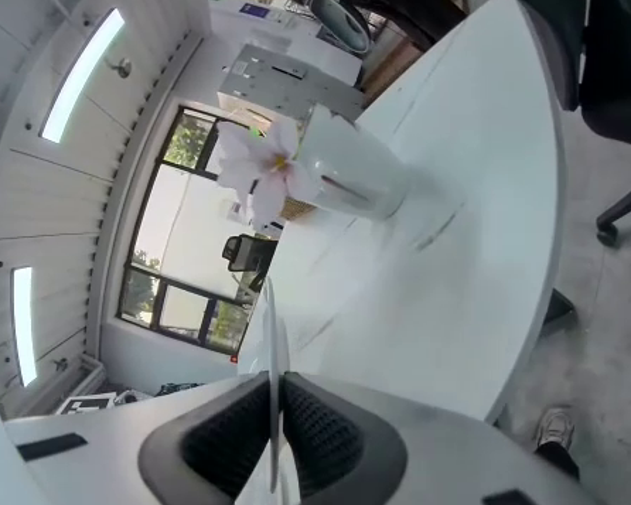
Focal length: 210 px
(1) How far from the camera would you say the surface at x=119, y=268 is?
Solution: ~244.3 cm.
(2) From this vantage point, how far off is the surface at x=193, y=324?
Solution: ~303.8 cm.
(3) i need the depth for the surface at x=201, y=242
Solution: ~299.9 cm.
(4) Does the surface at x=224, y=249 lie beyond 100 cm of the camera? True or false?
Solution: True.
